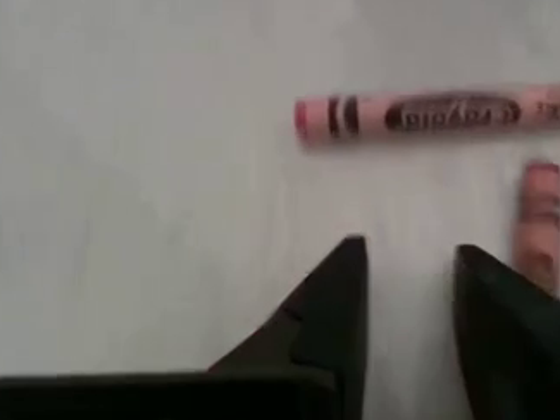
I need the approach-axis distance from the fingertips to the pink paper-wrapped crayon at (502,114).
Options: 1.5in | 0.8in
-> 0.8in
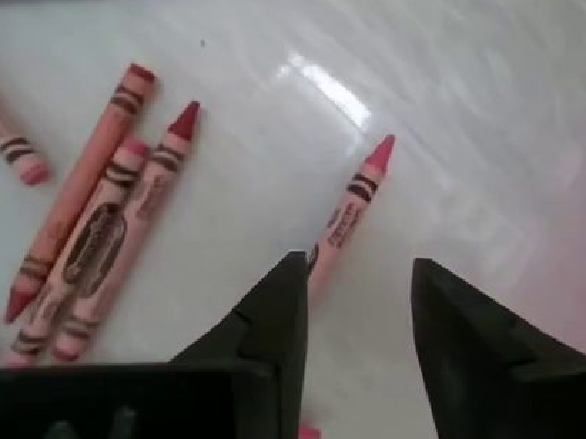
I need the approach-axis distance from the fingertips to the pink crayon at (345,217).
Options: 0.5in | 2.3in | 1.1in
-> 1.1in
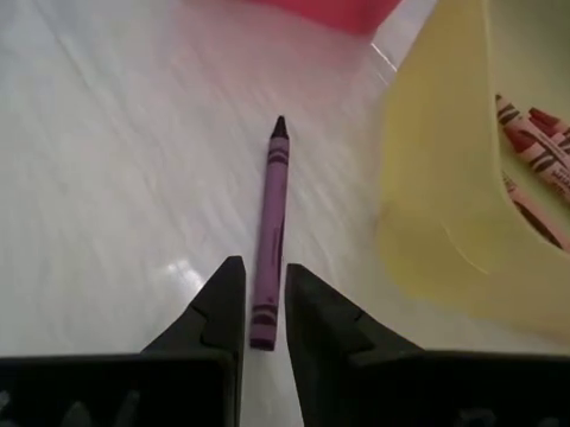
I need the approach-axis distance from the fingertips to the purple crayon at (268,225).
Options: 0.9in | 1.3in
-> 1.3in
